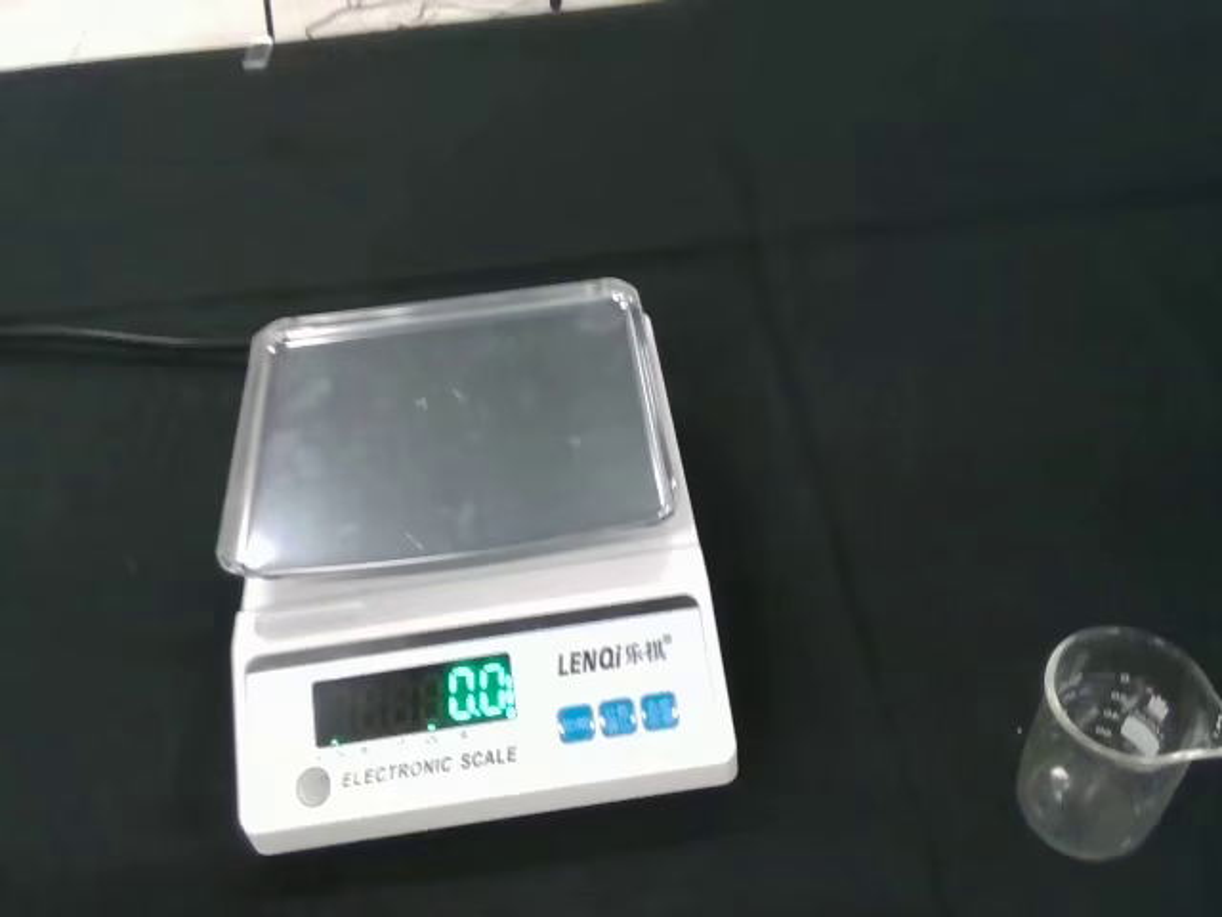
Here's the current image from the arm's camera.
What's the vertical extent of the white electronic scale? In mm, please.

Around 69 millimetres

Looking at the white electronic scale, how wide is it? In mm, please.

Around 181 millimetres

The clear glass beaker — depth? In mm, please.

Around 431 millimetres

